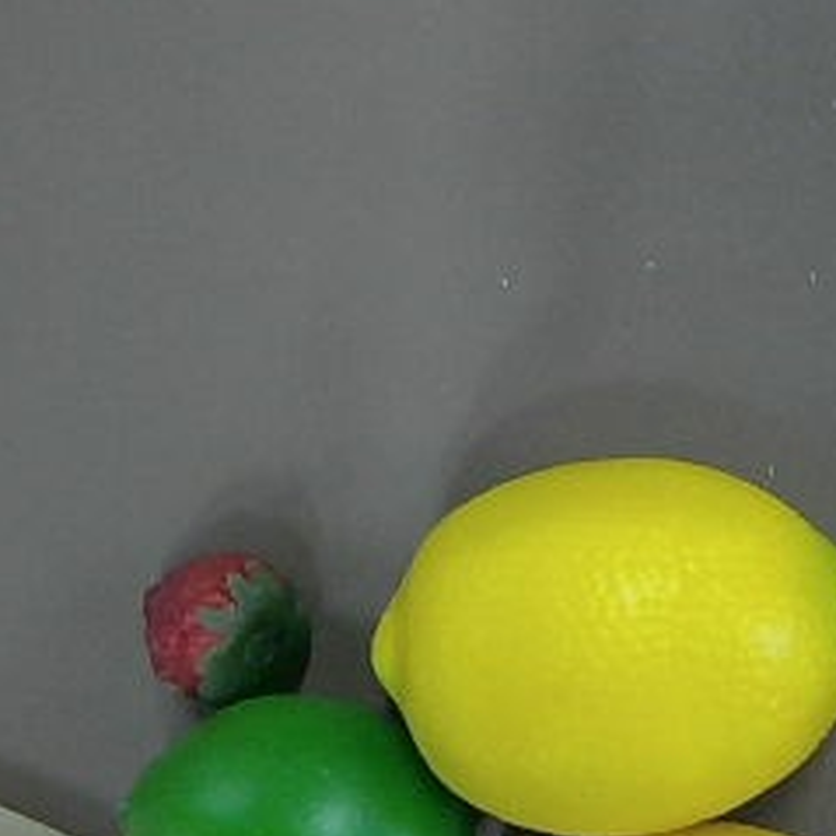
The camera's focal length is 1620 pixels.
<question>What is the distance between the camera and the strawberry located at column 225, row 617? [inches]</question>
<answer>12.8</answer>
<question>The strawberry located at column 225, row 617 width? [inches]</question>
<answer>1.2</answer>
